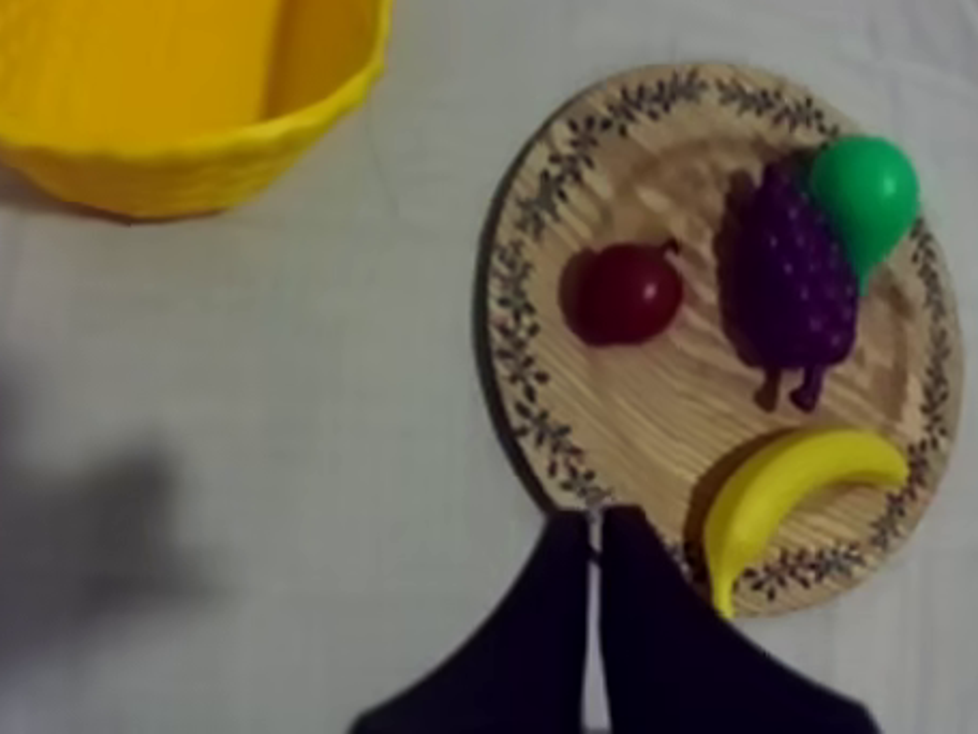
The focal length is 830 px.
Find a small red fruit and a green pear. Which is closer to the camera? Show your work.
Small red fruit: pixel (623, 292), depth ≈ 39.6 cm
Green pear: pixel (858, 187), depth ≈ 44.4 cm
Compare the depths: 39.6 < 44.4
Answer: small red fruit
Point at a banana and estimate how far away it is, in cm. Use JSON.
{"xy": [753, 494], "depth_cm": 40.9}
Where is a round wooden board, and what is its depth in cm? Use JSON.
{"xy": [661, 432], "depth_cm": 43.6}
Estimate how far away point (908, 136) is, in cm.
55.8
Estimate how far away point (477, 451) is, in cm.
39.9
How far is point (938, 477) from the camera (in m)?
0.495
